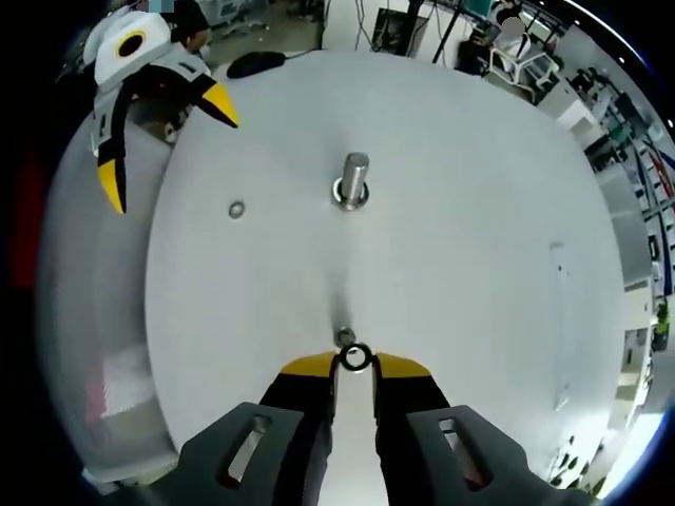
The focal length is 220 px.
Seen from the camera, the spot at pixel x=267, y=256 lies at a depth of 8.1 inches.
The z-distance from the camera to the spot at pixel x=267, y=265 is 8.1 inches.
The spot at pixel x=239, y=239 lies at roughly 8.2 inches from the camera.
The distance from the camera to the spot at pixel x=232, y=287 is 7.7 inches.
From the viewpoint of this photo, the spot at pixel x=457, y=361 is 7.8 inches away.
